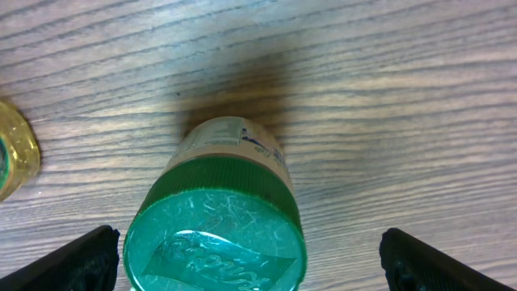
how far left or right do the fingers have to go to be in line with the green-lidded container @ (214, 238)
Answer in mm.
left by 13
how far left or right do the fingers have to go to be in line with the yellow bottle
Answer in mm.
left by 137
How far do you have to raise or lower the gripper, in its own frame, to point straight at the yellow bottle, in mm?
up by 8
Determine the axial distance between the fingertips and the yellow bottle. Answer in mm.
63
